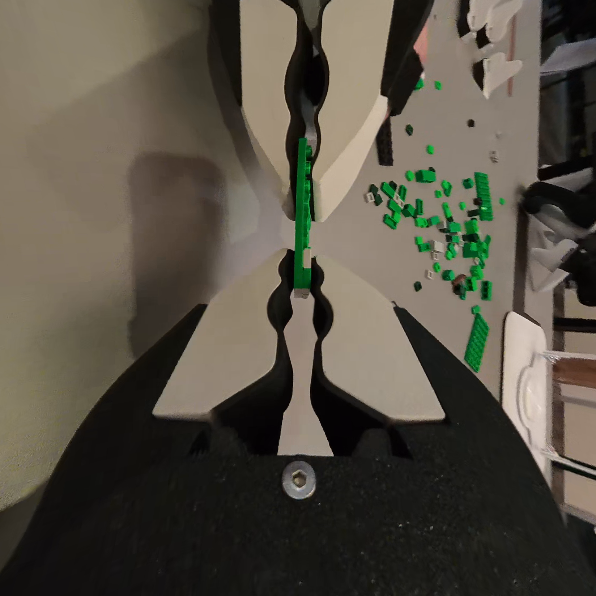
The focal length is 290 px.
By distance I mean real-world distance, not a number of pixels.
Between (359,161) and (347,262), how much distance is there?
0.382 ft

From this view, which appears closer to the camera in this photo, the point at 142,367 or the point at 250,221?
the point at 142,367

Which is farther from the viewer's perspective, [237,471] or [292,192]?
[292,192]

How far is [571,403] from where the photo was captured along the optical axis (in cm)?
294.3

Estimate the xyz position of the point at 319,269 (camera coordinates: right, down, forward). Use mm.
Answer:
(9, -12, 113)

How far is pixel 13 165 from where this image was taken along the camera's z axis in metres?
0.119

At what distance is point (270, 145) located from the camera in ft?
0.404

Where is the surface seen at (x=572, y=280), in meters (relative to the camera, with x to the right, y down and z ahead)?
(1.934, -0.135, 2.019)

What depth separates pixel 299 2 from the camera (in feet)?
0.428

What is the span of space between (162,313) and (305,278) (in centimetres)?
8.5

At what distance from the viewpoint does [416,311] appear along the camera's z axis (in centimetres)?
28.6

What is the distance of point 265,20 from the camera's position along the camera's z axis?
112mm

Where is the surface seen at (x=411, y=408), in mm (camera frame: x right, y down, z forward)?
(25, 24, 66)

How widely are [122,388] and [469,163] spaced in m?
0.439

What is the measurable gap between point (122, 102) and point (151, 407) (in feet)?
0.503

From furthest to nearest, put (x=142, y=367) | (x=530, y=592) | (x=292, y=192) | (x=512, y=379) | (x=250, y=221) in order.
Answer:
(x=512, y=379) → (x=250, y=221) → (x=292, y=192) → (x=142, y=367) → (x=530, y=592)

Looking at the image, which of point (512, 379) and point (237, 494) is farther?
point (512, 379)

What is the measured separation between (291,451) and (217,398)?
15.2cm

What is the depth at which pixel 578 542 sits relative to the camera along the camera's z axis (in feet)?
9.052

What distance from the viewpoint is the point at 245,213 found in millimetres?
180

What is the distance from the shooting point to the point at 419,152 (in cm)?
29.6

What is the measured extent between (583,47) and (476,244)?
3281 millimetres

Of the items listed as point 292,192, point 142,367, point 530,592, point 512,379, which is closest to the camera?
point 530,592
